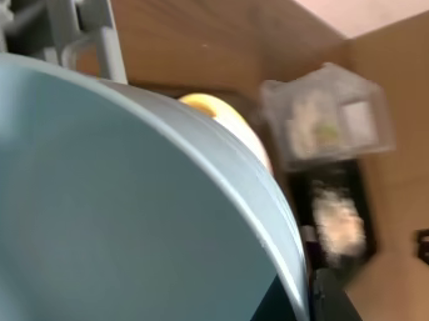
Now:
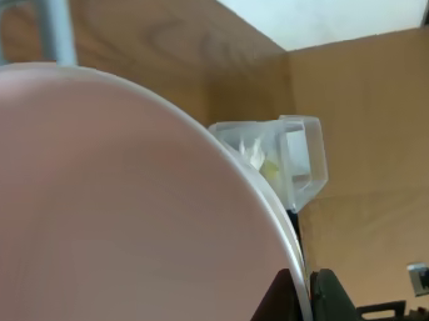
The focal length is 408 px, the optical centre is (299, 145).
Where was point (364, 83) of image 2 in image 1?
out of view
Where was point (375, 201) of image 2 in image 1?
out of view
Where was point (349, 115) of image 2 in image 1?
[418, 91]
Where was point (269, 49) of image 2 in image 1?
[328, 33]
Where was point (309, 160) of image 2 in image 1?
[373, 131]
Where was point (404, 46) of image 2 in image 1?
out of view
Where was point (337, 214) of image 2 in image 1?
[416, 194]
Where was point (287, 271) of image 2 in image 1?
on the gripper
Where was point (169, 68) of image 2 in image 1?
[218, 26]
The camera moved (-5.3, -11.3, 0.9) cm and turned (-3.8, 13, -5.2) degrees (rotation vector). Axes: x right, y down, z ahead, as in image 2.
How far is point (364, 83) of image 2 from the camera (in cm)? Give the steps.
Same point in image 1: out of view, so can't triangulate
Depth ≈ 106.5 cm
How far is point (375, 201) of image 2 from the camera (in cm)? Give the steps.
Same point in image 1: out of view, so can't triangulate
Depth ≈ 107.5 cm
